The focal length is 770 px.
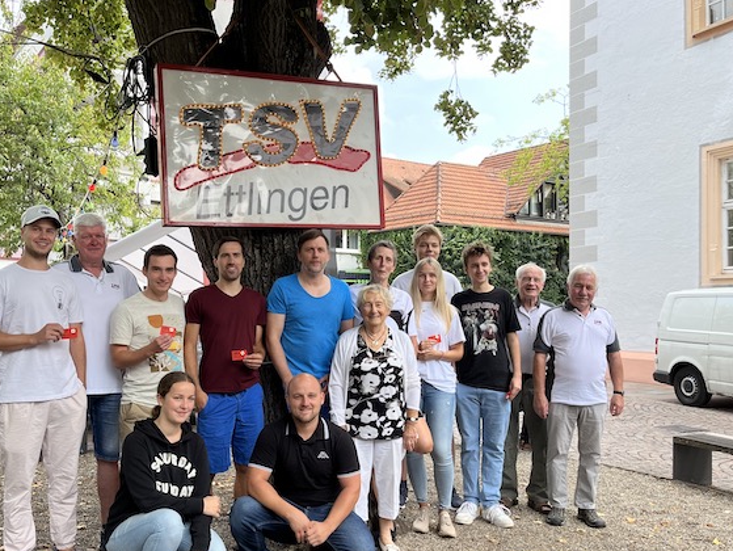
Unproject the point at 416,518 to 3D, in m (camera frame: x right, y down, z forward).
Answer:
(0.33, 1.63, 5.13)

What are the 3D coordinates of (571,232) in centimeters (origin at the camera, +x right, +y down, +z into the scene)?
(444, -92, 1706)

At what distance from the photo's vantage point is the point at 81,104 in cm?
1827

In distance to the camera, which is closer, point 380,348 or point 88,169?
point 380,348

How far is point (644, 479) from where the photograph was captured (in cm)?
686

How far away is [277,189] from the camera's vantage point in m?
4.90

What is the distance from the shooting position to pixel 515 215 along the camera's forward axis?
108 ft

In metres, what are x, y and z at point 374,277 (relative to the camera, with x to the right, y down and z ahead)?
(0.05, 0.01, 4.99)

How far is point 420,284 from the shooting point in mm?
5099

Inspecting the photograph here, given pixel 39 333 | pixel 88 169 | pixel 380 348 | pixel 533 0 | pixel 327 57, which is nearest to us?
pixel 39 333

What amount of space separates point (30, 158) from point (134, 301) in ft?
46.6

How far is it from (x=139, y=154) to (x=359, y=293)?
2139mm

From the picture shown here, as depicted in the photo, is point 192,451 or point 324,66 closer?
point 192,451

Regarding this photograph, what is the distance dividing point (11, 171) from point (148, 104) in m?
13.1

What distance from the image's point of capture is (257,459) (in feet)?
12.6

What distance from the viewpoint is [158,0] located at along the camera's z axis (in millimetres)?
5083

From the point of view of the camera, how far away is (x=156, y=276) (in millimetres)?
4299

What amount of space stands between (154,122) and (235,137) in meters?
0.97

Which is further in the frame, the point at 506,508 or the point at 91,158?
the point at 91,158

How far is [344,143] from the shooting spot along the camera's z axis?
5084 millimetres

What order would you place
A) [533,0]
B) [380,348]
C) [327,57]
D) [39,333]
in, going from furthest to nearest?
[533,0], [327,57], [380,348], [39,333]

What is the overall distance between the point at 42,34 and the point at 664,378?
10.5m

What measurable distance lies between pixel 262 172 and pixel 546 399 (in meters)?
2.53
